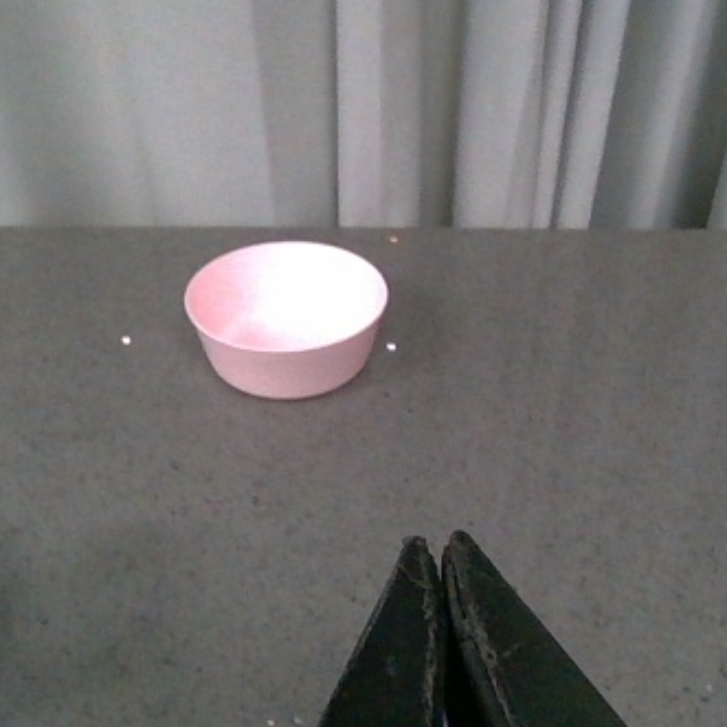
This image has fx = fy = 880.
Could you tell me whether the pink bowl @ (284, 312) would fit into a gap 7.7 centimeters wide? No
